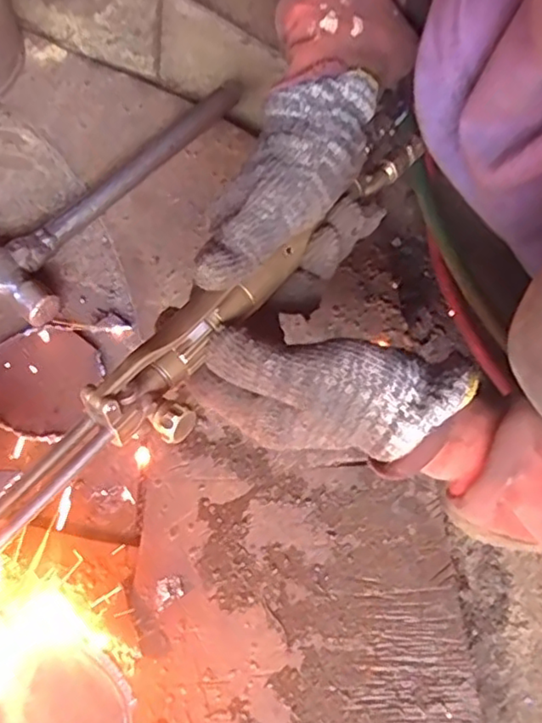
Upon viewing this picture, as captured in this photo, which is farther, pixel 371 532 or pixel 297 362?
pixel 371 532

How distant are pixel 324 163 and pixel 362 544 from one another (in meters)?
0.253

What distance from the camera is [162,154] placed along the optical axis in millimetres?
565

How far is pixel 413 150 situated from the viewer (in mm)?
458

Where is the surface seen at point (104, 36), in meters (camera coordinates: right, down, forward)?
(-0.171, -0.323, 0.645)

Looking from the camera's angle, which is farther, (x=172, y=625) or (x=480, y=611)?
(x=480, y=611)

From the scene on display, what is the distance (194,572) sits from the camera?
41.9cm

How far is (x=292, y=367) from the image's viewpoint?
1.068 ft

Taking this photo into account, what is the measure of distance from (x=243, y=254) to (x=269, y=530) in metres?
0.201

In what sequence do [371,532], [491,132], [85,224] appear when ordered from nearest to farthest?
[491,132] → [371,532] → [85,224]

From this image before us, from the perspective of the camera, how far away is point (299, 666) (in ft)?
1.301

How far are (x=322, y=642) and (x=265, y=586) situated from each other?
2.06 inches

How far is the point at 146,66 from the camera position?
639mm

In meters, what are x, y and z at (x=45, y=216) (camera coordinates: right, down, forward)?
(-0.201, -0.126, 0.544)

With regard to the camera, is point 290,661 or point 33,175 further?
point 33,175

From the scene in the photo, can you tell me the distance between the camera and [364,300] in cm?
53.2

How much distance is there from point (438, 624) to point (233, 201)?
1.006 ft

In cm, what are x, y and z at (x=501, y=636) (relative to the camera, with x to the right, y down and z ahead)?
(16.7, 20.2, 45.4)

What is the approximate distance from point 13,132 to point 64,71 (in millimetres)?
82

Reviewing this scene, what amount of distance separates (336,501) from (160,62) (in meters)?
0.470

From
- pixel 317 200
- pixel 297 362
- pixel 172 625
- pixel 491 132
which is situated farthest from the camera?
pixel 172 625

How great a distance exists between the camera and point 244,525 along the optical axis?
437mm

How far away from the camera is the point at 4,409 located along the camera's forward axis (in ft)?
1.501
